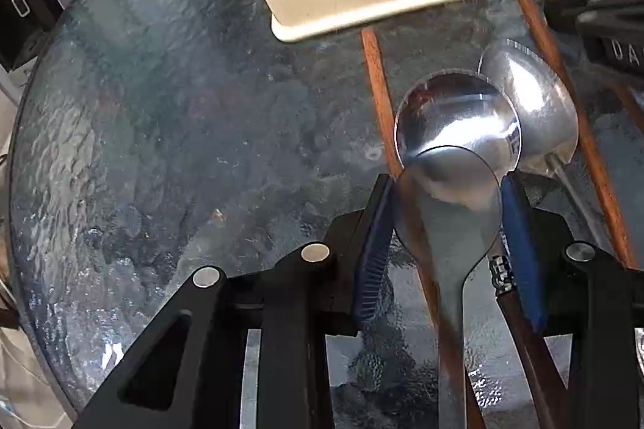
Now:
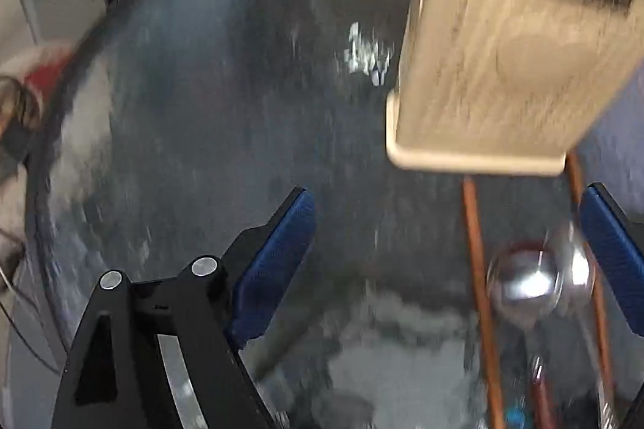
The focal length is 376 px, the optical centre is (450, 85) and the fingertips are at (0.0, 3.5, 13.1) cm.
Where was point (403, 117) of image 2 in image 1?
out of view
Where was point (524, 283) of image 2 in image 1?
[444, 130]
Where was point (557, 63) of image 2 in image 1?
out of view
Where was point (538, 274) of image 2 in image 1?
[472, 112]
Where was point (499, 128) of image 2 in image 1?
out of view
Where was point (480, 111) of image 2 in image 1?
out of view
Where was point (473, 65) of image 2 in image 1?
out of view
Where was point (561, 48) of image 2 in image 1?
out of view
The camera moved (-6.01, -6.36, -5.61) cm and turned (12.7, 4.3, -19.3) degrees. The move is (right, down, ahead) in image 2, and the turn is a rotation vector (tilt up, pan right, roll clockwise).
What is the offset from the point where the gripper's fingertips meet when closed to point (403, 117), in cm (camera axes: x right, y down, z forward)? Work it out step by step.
In image 1: out of view, so can't triangulate
Estimated depth: about 21.6 cm
Right of the camera = (x - centre x) * depth / focal length = (403 - 450) * 21.6 / 376 = -2.7 cm
Down from the camera = (y - centre y) * depth / focal length = (117 - 85) * 21.6 / 376 = 1.8 cm
Offset = (right, down, depth) - fingertips = (-2.7, 1.8, 21.6) - (0.0, 3.5, 13.1) = (-2.7, -1.7, 8.5) cm
If I closed now, would that point be between the fingertips? no
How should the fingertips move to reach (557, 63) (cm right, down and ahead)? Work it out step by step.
In image 1: out of view, so can't triangulate
Estimated depth: about 19.2 cm
Right of the camera: about 5.7 cm
Down from the camera: about -1.2 cm
Offset = (right, down, depth) - fingertips = (5.7, -1.2, 19.2) - (0.0, 3.5, 13.1) = (5.7, -4.7, 6.1) cm
If I closed now, would that point be between the fingertips? no
